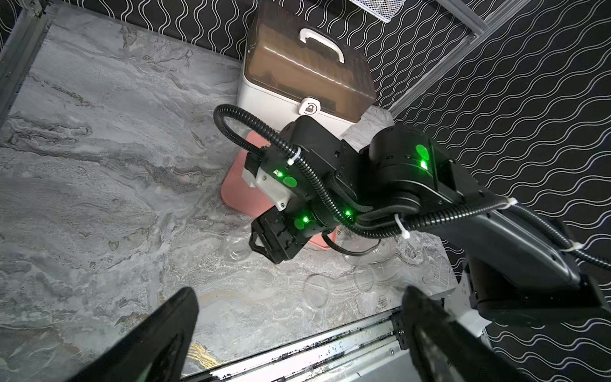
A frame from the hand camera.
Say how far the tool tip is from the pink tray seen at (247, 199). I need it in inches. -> 16.1
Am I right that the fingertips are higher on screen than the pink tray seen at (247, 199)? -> no
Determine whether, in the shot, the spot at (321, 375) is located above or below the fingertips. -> below
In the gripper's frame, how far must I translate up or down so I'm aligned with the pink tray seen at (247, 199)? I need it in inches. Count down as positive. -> 6.5
